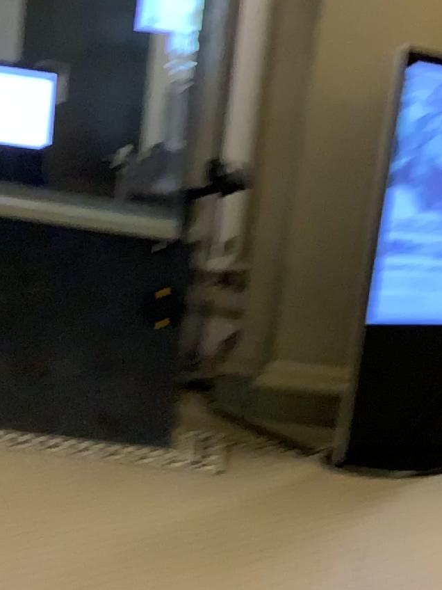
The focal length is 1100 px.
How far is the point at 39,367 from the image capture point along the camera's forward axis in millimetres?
4747

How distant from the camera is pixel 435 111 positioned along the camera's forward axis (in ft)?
15.2

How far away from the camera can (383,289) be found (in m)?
4.78

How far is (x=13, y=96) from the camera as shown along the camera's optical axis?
4.82m

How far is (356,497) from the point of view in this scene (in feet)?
14.1

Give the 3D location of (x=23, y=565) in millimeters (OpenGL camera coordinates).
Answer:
(-590, -811, -3324)

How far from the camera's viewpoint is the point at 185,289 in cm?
467

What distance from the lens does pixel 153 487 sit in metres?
4.15

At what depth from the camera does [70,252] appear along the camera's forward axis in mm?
4674

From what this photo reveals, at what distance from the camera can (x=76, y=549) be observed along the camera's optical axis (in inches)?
137
